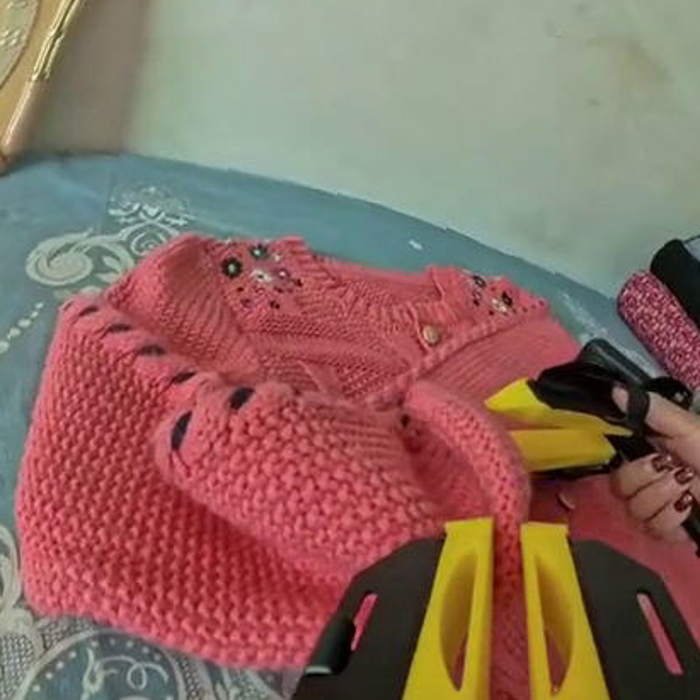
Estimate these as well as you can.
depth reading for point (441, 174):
91 centimetres
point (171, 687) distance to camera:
19 centimetres
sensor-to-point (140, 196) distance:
62 centimetres
